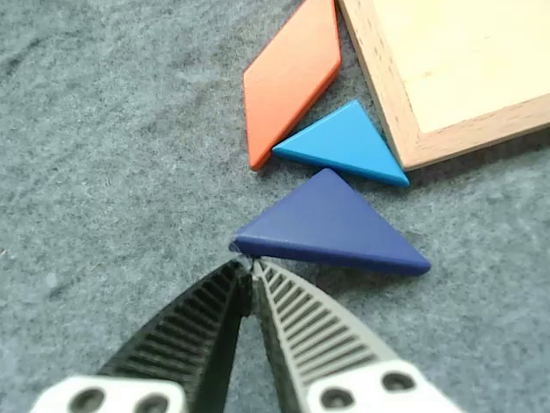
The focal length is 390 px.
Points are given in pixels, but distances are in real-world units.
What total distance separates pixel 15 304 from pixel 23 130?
0.07 meters

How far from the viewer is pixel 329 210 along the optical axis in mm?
122

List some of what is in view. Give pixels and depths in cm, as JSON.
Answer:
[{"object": "wooden tray", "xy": [378, 84], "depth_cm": 13.5}]

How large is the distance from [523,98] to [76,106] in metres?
0.17

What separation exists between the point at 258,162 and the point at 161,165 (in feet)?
0.13

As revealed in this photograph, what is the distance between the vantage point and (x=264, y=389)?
0.14 m

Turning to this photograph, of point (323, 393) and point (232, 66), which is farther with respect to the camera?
point (232, 66)

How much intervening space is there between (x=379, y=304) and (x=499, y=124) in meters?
0.07

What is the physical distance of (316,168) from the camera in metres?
0.14

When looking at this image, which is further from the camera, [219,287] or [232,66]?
[232,66]

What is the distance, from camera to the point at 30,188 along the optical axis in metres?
0.16

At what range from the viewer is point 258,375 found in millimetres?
136

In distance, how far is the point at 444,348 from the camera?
129mm

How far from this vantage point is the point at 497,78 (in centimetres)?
13.1

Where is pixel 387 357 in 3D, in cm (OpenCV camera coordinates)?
(2.4, 3.2, 8.3)

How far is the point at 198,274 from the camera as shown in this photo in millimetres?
144

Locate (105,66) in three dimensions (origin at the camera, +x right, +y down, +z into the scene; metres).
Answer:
(-0.068, -0.056, 0.159)
